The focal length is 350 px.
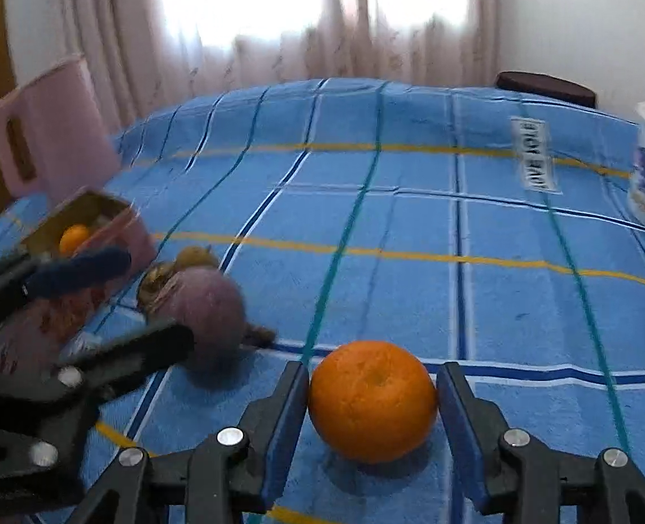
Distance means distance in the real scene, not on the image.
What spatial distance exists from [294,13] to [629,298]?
1402mm

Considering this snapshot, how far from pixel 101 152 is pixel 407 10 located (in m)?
1.61

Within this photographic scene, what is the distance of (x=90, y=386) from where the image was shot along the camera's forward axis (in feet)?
0.26

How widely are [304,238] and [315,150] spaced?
15.0cm

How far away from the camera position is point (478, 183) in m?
0.27

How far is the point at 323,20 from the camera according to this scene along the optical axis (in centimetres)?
115.1

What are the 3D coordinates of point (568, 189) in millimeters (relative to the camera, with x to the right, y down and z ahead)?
(217, -69, 248)

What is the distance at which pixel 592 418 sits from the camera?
103 millimetres

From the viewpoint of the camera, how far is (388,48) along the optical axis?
1409 millimetres

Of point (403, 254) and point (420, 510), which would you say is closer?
point (420, 510)

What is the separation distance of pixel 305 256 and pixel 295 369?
120mm

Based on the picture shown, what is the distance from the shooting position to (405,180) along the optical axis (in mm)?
284

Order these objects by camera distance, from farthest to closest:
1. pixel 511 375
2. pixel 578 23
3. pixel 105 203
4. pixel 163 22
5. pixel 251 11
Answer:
pixel 578 23, pixel 251 11, pixel 163 22, pixel 105 203, pixel 511 375

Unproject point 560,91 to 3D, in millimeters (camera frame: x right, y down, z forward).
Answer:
(1196, -925, 1328)

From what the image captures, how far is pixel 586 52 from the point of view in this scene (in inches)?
54.95

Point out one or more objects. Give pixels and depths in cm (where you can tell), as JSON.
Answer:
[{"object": "pink jug", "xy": [56, 140]}, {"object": "orange", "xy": [372, 400], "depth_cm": 10.1}]

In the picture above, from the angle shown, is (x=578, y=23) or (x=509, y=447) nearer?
(x=509, y=447)

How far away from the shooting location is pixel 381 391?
103mm
